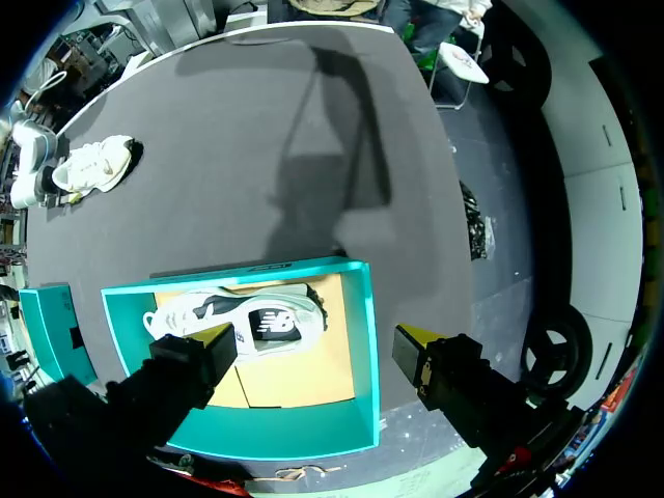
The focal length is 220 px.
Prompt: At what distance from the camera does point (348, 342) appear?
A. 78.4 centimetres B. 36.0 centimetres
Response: B.

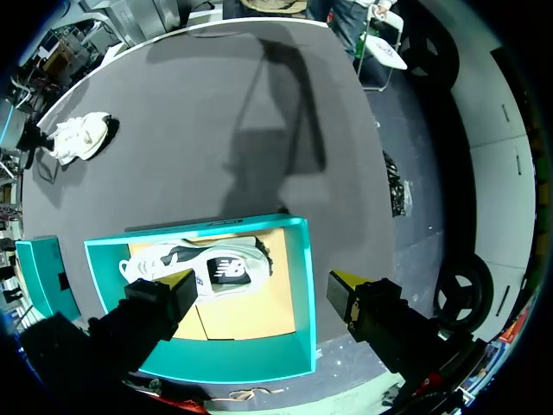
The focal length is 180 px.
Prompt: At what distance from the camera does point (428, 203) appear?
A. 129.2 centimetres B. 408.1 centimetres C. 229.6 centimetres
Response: A.

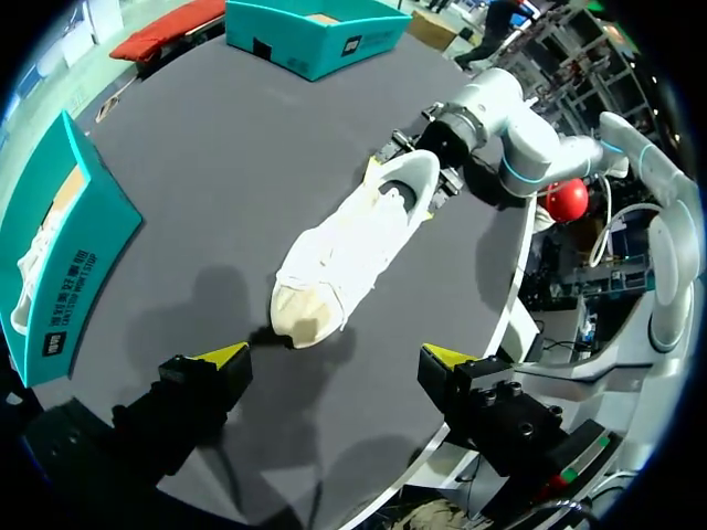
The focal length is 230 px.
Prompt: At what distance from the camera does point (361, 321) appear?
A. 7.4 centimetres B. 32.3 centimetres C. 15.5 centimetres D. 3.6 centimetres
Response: B.

